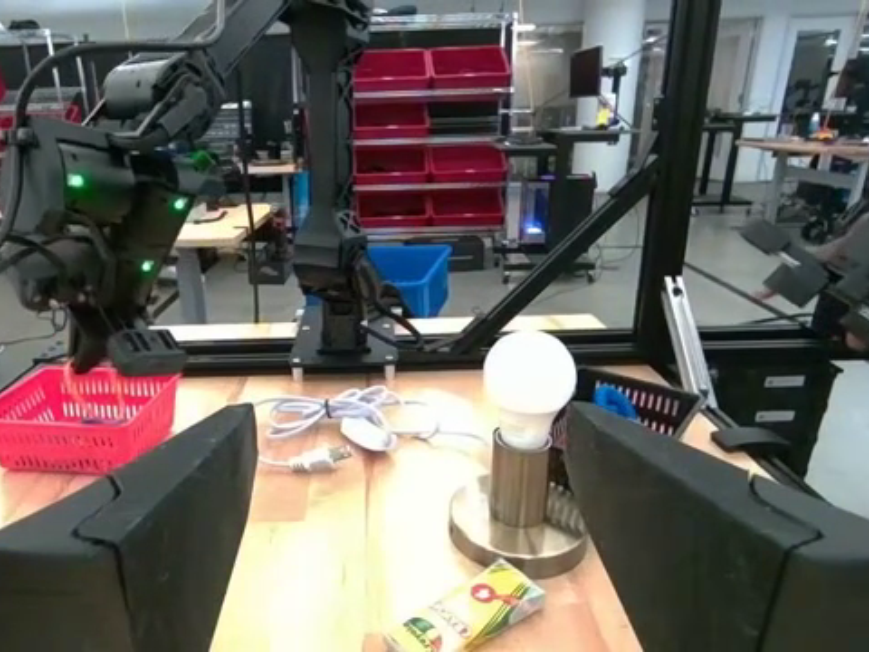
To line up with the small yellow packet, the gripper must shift right.
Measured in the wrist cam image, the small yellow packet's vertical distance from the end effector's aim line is 8.3 in down.
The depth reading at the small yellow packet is 13.4 in.
